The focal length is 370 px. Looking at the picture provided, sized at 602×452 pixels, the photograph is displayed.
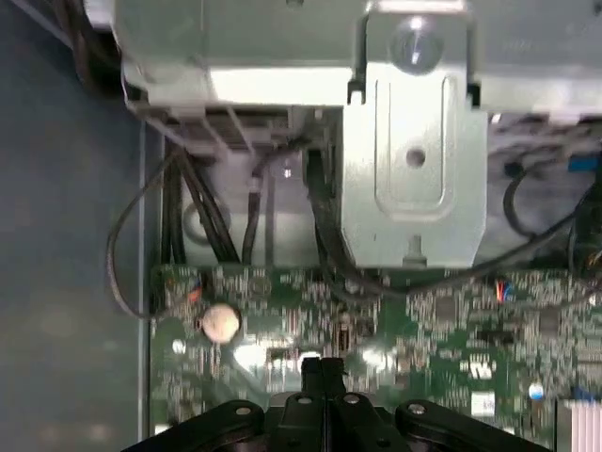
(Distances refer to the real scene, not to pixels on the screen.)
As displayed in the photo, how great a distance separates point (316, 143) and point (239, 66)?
41 millimetres

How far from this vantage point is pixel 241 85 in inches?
4.84

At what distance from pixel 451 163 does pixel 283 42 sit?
67 millimetres

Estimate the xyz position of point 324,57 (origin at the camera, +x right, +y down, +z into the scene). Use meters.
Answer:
(0.009, -0.056, 0.121)

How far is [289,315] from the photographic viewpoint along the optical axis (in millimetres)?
205

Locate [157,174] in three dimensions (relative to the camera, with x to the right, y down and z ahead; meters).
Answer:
(-0.070, -0.027, 0.184)

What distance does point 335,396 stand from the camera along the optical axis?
0.12 meters

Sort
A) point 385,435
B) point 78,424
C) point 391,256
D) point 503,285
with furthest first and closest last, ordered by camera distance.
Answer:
point 503,285
point 78,424
point 391,256
point 385,435

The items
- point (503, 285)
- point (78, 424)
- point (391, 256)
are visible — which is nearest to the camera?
point (391, 256)

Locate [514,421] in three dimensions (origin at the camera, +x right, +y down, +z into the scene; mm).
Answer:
(121, 107, 206)

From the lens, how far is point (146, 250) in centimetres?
20.2

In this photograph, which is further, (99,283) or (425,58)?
(99,283)

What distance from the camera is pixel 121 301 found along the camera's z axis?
0.17 m

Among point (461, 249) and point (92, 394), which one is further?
point (92, 394)

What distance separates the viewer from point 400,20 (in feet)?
0.41

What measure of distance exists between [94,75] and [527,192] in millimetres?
229

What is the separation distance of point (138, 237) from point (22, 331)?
87mm

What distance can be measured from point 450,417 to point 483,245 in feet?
0.46

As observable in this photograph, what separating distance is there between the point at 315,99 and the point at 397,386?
0.16 meters

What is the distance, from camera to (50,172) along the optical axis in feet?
0.41

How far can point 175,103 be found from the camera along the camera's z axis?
0.12m

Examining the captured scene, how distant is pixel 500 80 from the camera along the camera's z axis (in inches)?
4.87

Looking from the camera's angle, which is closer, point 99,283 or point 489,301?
point 99,283
